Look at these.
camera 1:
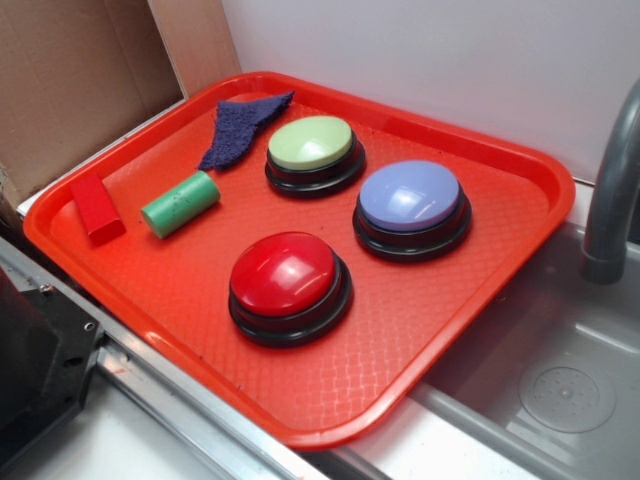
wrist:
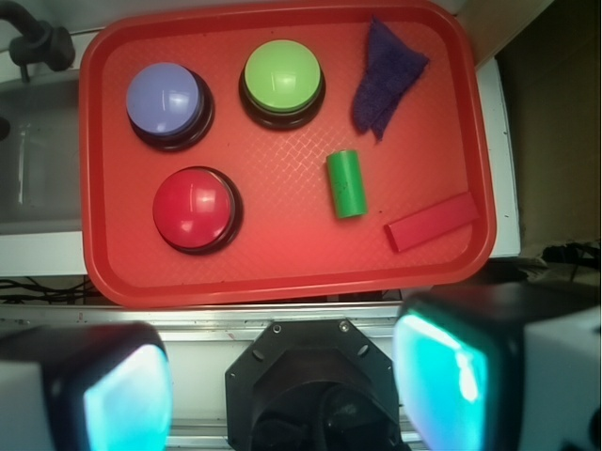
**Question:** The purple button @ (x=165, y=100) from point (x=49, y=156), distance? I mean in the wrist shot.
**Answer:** The 3D distance between the purple button @ (x=165, y=100) and point (x=49, y=156) comes to 14.5 centimetres.

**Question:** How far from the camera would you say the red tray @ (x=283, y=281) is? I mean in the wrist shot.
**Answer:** Measured from the camera, the red tray @ (x=283, y=281) is 30.2 centimetres away.

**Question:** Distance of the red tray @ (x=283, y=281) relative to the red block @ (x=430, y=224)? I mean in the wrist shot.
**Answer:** Measured in 3D, the distance from the red block @ (x=430, y=224) to the red tray @ (x=283, y=281) is 15.5 centimetres.

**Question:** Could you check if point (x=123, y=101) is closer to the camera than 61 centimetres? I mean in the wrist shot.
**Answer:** yes

